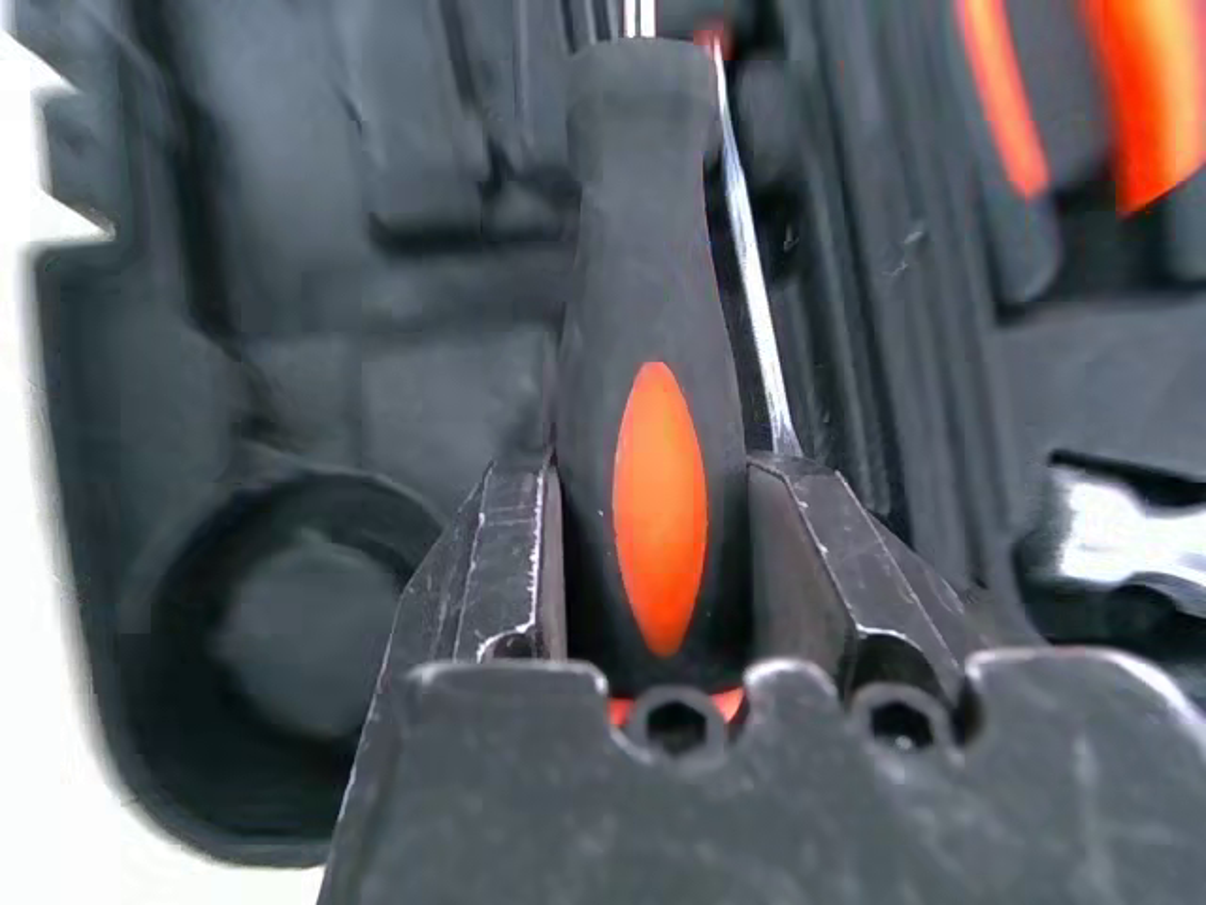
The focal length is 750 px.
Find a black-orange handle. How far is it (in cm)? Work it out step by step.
Pixel: (651, 434)
Edge pixels: (561, 371), (734, 361)
Apparent size = sqrt((734 - 561)**2 + (371 - 361)**2) = 173 px
Real size ~ 2.0 cm
Distance from the camera = focal length * real size / apparent size = 750 * 2.0 / 173 = 8.7 cm
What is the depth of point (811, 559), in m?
0.07
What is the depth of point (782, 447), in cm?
13.1
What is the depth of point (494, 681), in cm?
4.5
